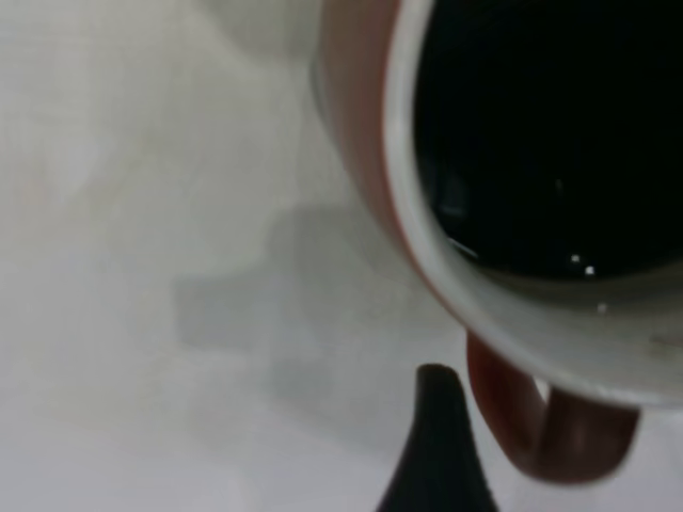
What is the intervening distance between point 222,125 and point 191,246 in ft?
0.123

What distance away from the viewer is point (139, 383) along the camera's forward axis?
0.209 meters

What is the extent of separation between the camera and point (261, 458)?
221mm

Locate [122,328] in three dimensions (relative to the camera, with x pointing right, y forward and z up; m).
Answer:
(-0.070, 0.203, -0.020)

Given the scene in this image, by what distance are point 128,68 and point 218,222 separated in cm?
4.7

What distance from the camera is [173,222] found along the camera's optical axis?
0.187m

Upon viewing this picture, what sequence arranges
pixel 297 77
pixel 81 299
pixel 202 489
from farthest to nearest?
pixel 202 489
pixel 81 299
pixel 297 77

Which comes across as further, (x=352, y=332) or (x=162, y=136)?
(x=352, y=332)

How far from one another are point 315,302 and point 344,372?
0.027 meters

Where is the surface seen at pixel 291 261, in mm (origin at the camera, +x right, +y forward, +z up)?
(-17, 198, 1)

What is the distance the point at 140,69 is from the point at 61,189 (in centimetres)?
4.2

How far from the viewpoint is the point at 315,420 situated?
21.7 centimetres

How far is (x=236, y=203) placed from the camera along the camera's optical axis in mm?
191

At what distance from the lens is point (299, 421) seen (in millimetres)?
217

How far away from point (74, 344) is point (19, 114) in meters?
0.071

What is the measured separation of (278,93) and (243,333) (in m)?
0.074

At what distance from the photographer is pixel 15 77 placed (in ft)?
0.564

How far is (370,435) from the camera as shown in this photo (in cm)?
21.6

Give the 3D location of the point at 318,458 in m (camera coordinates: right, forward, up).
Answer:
(-0.010, 0.221, -0.066)

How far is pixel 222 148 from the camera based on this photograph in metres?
0.185

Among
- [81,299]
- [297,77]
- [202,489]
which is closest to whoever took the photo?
[297,77]

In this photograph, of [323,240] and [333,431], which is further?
[333,431]

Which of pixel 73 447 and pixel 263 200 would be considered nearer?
pixel 263 200
